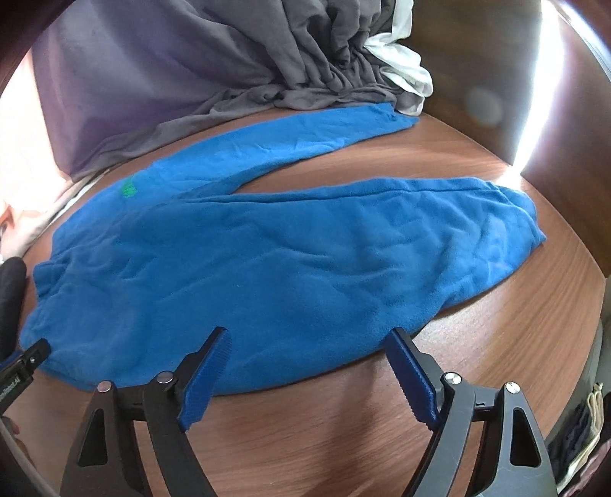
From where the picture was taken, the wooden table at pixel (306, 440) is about 3.7 in away.
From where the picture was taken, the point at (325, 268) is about 5.7 in away.
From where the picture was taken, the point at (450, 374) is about 2.7 in away.
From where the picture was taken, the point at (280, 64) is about 11.7 in away.
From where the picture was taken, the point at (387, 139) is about 11.1 in away.
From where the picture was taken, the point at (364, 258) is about 5.9 in away.
